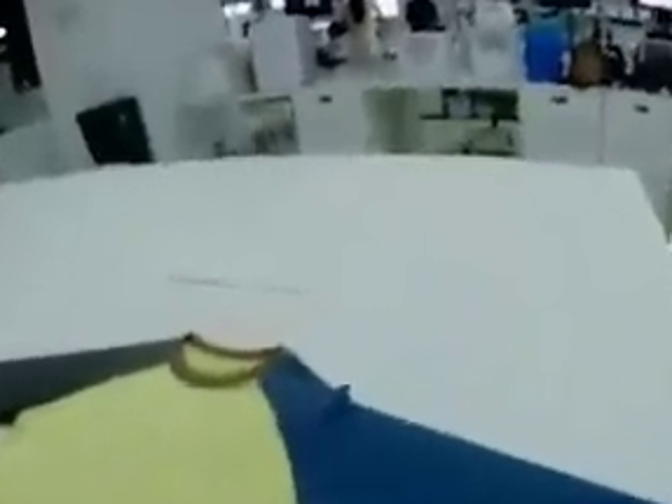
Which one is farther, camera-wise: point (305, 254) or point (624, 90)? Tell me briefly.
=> Point (624, 90) is farther.
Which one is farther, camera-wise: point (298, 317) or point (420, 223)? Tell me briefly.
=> Point (420, 223) is farther.
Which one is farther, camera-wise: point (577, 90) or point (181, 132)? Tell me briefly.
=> Point (181, 132) is farther.
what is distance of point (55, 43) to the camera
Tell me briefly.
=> Looks like 292 centimetres.
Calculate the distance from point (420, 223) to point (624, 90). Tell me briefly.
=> My estimate is 178 centimetres.
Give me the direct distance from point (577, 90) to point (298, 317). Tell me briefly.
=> Looks like 199 centimetres.
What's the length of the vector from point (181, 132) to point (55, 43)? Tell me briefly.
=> Approximately 120 centimetres.
